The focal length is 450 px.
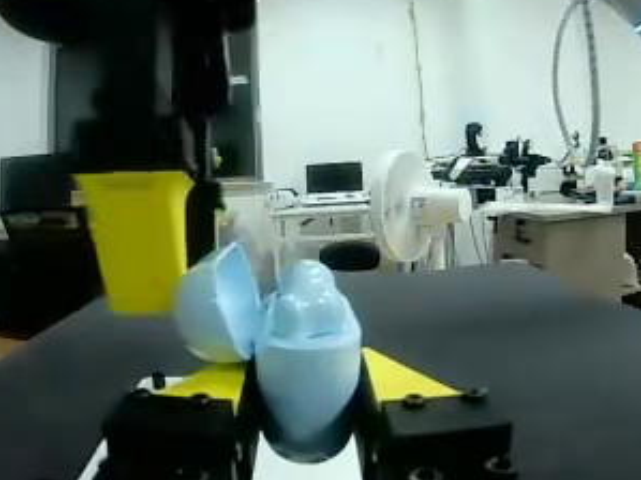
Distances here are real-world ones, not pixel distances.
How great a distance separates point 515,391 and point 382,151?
259.5 centimetres

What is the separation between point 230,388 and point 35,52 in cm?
356.7

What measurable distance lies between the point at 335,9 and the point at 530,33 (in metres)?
1.329

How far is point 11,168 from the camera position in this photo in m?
2.268

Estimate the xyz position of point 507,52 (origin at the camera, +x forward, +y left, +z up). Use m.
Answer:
(2.568, -1.228, 1.182)

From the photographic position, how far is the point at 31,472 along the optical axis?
206 millimetres

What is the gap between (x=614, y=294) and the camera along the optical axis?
145.1 cm

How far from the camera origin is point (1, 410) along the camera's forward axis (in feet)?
0.888

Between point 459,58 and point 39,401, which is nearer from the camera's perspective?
point 39,401

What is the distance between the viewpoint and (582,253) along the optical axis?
142.3cm

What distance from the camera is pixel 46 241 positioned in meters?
1.638

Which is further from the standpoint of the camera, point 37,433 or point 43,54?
point 43,54

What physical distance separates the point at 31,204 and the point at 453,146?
105.67 inches

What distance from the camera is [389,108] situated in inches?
108.48

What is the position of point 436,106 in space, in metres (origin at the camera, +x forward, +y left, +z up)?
(2.759, -0.755, 0.851)

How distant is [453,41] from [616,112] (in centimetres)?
130.5

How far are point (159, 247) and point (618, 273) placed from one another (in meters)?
1.761

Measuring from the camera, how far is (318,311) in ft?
0.331

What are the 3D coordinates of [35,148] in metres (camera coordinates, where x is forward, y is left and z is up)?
(2.749, 2.064, 0.603)

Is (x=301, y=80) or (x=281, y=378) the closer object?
(x=281, y=378)

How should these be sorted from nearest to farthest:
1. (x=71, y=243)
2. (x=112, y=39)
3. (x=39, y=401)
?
(x=112, y=39), (x=39, y=401), (x=71, y=243)

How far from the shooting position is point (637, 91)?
2579 mm

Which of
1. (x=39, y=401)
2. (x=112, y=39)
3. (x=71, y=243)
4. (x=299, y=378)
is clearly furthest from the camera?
(x=71, y=243)
